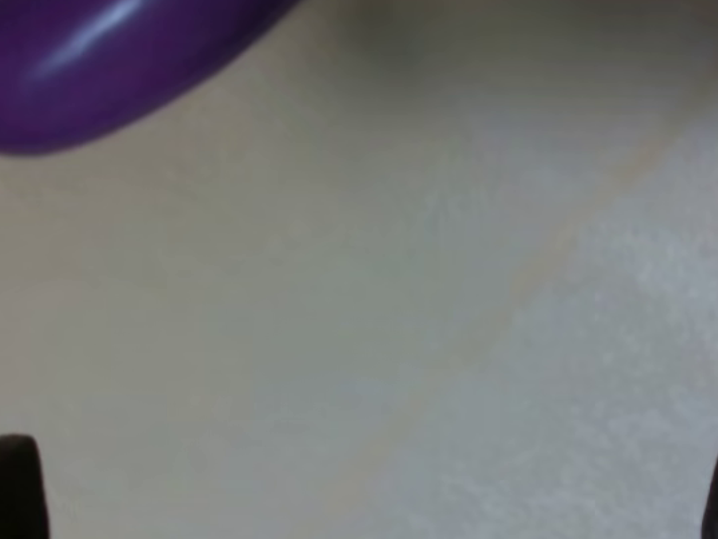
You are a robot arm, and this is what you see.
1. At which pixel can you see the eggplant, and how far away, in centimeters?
column 99, row 54, 17 cm
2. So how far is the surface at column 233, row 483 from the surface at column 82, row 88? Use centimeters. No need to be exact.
15 cm
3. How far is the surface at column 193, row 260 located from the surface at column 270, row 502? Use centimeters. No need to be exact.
9 cm
